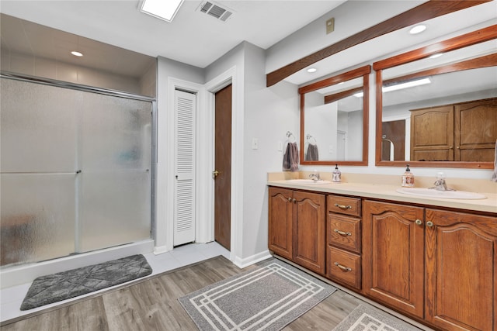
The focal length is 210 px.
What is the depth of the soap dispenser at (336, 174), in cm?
227.1
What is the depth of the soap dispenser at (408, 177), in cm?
176.0
